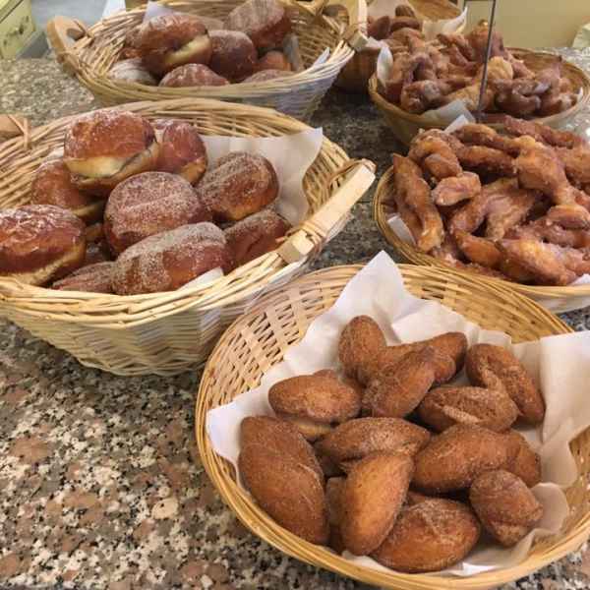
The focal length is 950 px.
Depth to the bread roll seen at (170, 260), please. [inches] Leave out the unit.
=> 28.8
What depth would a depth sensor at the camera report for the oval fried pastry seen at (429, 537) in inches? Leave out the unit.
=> 24.1
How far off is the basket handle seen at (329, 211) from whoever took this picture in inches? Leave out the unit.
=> 27.8
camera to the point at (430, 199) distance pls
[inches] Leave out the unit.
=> 33.7
